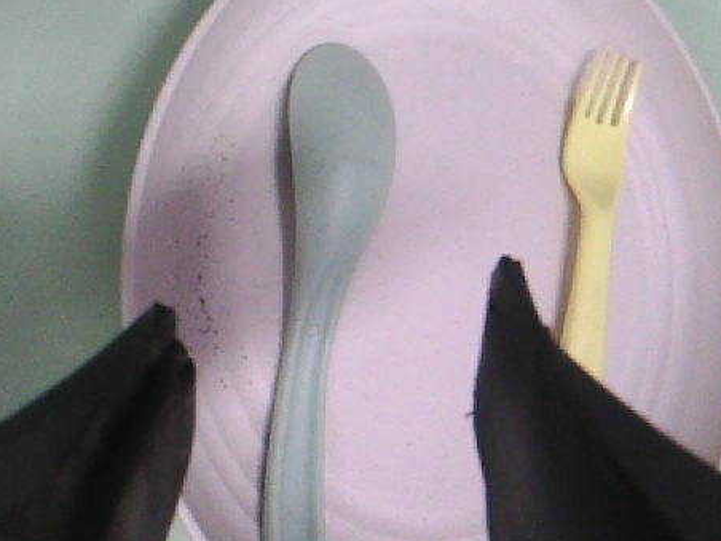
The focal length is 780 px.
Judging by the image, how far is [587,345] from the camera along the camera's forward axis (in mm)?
274

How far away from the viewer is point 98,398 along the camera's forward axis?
3.54 inches

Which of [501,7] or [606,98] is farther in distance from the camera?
[606,98]

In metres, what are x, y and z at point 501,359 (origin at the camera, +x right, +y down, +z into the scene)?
(0.020, 0.013, 0.114)

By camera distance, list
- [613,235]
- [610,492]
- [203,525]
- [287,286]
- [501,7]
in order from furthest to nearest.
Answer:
[613,235] → [501,7] → [287,286] → [203,525] → [610,492]

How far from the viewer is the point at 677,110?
0.931 feet

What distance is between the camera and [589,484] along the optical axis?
3.41 inches

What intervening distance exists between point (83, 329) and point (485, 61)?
0.155 meters

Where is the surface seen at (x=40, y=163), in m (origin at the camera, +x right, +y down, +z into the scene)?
(-0.077, -0.026, 0.186)

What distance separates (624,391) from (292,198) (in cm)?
15.0

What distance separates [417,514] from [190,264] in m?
0.105

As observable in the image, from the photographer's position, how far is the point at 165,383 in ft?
0.351

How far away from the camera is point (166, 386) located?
10.7 cm

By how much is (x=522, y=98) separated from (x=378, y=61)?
0.062 meters

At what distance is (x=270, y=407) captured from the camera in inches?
8.47

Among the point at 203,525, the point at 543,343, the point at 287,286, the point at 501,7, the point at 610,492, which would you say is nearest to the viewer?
the point at 610,492

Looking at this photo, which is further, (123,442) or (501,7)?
(501,7)

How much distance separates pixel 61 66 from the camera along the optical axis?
0.188m

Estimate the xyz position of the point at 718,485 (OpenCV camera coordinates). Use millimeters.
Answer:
(34, 20, 78)

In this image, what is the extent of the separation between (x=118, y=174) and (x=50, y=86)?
2.7 cm

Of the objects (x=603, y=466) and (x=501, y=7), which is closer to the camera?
(x=603, y=466)

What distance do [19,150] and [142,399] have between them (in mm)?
111

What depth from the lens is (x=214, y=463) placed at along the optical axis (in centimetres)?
20.5
